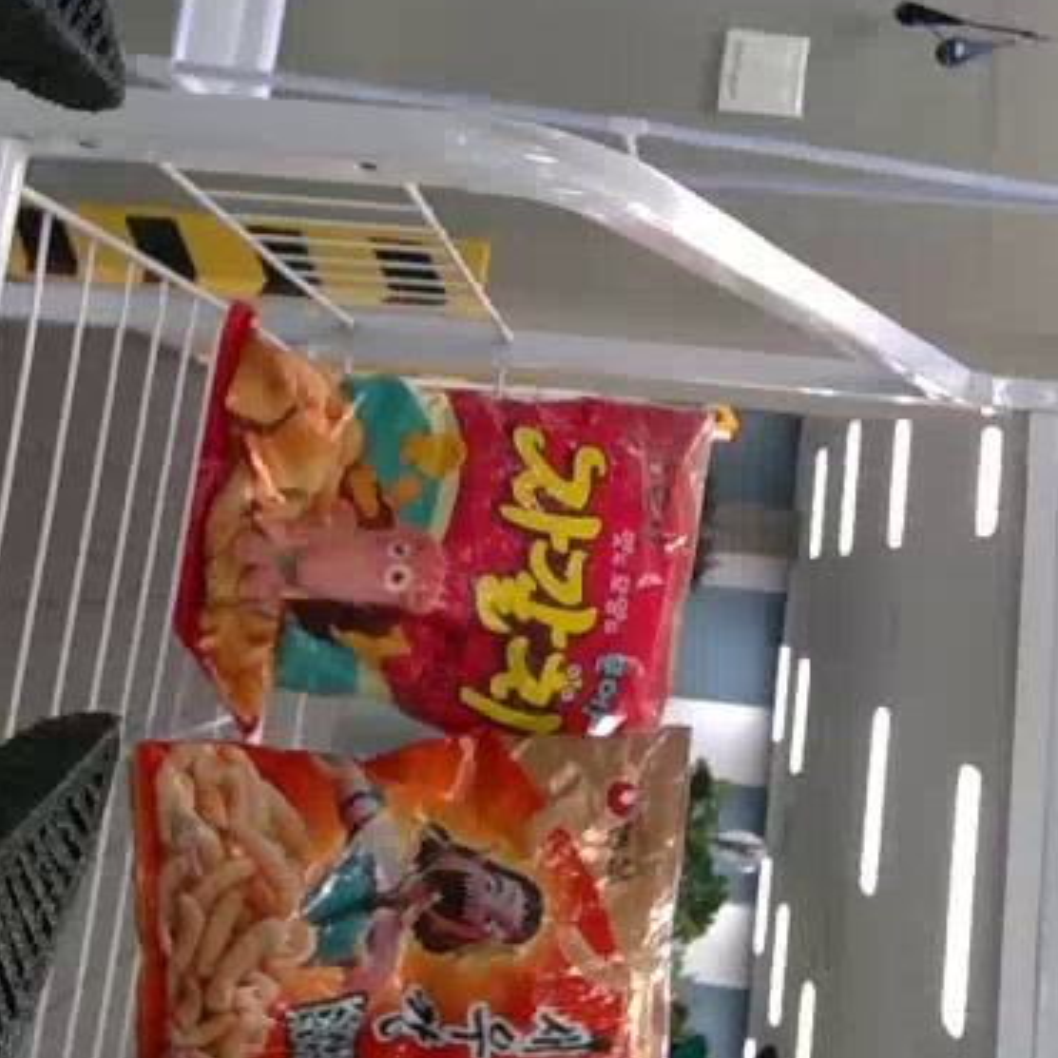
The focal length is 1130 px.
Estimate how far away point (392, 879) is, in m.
0.431
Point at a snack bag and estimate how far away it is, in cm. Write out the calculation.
Pixel: (432, 911)
Edge pixels: (139, 923), (672, 905)
Size in the image = sqrt((672 - 139)**2 + (923 - 905)**2) = 533 px
Actual size ~ 20.5 cm
Distance from the camera = focal length * actual size / size in the image = 1130 * 20.5 / 533 = 43.5 cm
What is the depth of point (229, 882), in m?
0.405
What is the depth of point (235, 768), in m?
0.422
